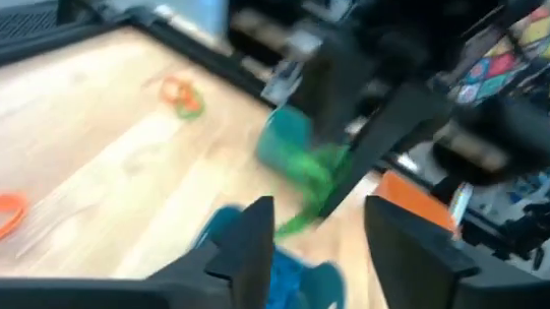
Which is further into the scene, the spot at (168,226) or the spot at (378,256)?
The spot at (168,226)
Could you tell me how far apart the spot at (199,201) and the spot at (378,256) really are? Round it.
About 34 cm
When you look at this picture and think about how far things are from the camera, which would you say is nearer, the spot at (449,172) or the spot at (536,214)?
The spot at (449,172)
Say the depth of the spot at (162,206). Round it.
About 38 cm
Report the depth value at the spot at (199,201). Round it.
About 41 cm
